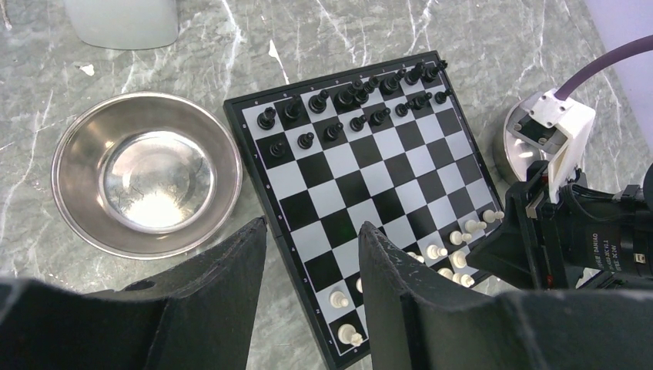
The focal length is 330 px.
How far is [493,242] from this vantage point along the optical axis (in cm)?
30.5

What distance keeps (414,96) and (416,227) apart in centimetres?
15.8

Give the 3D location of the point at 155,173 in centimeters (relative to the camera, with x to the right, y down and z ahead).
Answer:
(-15.5, -1.2, 30.2)

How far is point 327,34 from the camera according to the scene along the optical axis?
0.394 meters

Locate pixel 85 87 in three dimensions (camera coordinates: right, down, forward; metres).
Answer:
(-0.217, -0.090, 0.297)

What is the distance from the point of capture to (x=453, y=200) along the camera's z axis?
0.393 metres

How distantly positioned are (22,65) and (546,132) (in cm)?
42.6

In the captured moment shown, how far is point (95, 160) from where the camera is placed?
27.8 cm

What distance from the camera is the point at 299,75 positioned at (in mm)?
372

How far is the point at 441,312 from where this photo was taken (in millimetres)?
45

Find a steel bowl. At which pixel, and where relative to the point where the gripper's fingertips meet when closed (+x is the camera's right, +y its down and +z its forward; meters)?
(73, 193), offset (-0.191, -0.013, 0.108)

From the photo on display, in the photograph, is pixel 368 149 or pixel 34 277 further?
pixel 368 149

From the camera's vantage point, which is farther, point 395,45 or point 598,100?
point 598,100

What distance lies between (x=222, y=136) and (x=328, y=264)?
15.8 centimetres

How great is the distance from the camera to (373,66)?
15.33 inches

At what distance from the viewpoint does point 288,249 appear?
0.318 m

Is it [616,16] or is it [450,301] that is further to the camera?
[616,16]

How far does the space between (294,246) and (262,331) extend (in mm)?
85
